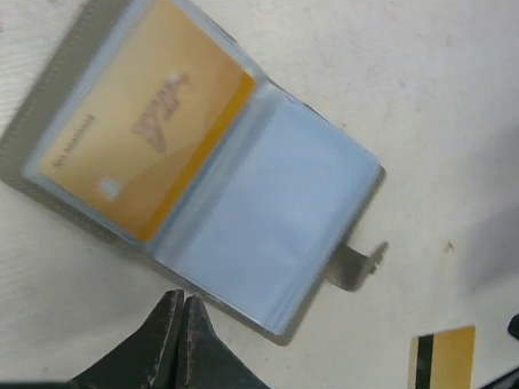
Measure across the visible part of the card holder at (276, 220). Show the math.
Actual size ≈ 18.5 cm
Edges: (50, 58), (375, 266)
Apparent size = √((375 - 50)² + (266 - 58)²) = 386 px
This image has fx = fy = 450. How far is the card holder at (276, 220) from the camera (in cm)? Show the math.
Depth = focal length × actual size / apparent size = 450 × 18.5 / 386 = 21.6 cm
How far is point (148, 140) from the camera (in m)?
0.184
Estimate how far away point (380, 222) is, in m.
0.247
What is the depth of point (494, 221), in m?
0.278
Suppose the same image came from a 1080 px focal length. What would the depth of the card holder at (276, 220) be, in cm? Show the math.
Depth = focal length × actual size / apparent size = 1080 × 18.5 / 386 = 51.8 cm
